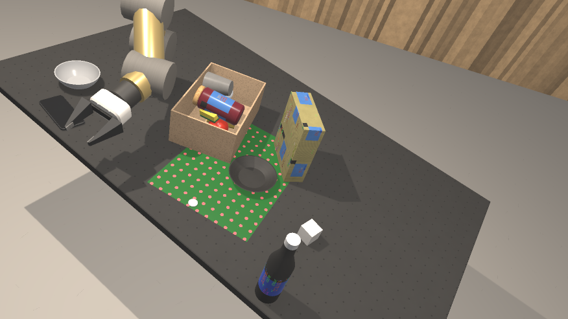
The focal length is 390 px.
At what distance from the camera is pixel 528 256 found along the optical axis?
2330 millimetres

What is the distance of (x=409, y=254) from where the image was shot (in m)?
1.124

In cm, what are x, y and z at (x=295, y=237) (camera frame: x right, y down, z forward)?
(2.4, 15.5, 77.8)

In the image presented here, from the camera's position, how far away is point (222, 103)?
45.85 inches

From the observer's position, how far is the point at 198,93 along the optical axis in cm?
116.1

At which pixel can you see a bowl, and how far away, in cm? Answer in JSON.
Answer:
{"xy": [77, 74], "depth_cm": 127.7}

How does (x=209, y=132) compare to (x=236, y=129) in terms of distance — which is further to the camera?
(x=236, y=129)

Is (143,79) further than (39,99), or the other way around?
(39,99)

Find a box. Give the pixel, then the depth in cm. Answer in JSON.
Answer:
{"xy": [298, 136], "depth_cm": 108.3}

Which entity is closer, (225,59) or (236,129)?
(236,129)

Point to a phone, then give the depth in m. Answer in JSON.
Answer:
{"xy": [59, 110], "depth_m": 1.145}

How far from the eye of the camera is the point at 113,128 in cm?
94.0

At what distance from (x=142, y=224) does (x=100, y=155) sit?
80.8 centimetres

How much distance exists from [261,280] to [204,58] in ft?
3.238

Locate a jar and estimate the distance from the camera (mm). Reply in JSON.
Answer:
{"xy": [218, 105], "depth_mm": 1163}

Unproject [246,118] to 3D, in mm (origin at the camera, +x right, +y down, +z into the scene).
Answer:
(-113, -125, 1177)

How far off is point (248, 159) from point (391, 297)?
1.839ft

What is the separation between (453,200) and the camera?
134.1cm

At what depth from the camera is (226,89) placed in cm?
122.1

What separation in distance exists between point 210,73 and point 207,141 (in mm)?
235

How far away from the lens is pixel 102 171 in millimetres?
1047
